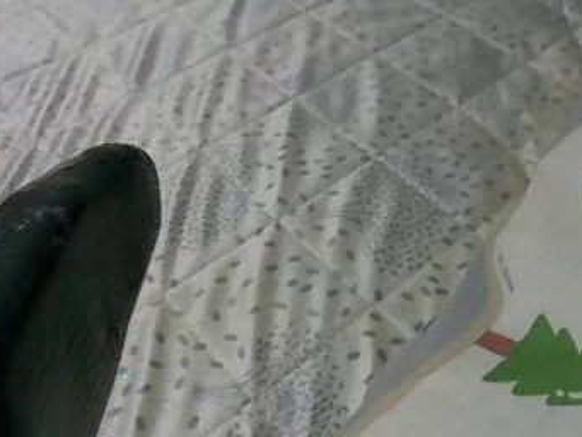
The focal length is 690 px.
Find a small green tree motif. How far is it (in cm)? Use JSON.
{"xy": [548, 362], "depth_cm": 28.7}
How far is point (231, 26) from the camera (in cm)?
67.5
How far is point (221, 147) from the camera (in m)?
0.558
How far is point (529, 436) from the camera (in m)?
0.269
